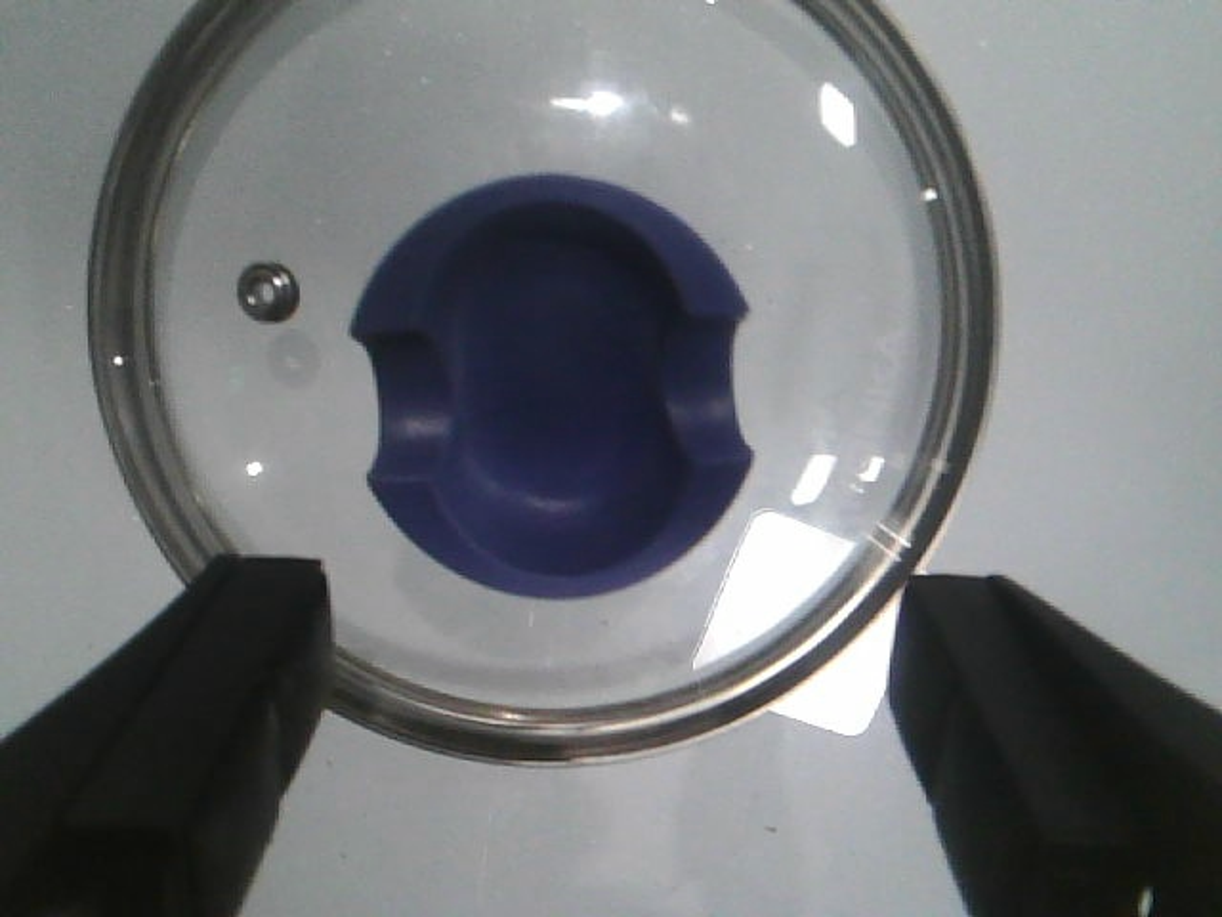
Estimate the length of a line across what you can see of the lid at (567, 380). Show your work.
Physical size ~ 17.7 cm
Endpoints: (96, 380), (988, 380)
Size in the image = 988 - 96 = 892 px
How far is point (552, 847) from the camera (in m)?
0.206
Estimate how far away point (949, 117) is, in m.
0.179
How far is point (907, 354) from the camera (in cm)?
19.3
